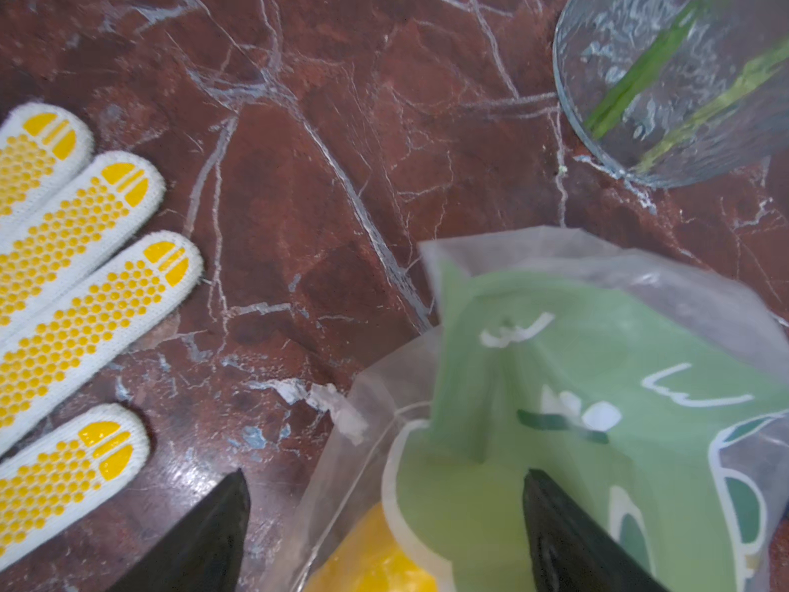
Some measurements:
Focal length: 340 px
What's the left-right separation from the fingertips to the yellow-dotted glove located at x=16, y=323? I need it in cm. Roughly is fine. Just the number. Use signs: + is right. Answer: -14
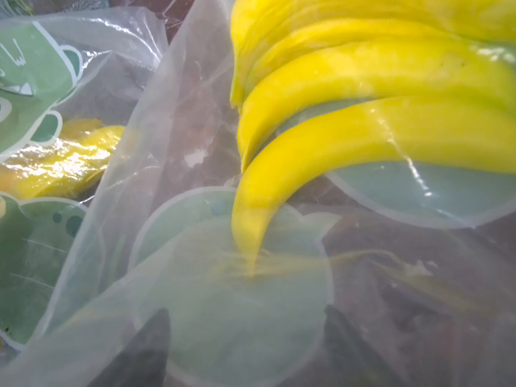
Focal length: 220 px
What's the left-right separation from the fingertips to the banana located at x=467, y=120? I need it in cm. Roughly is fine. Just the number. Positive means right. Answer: 11
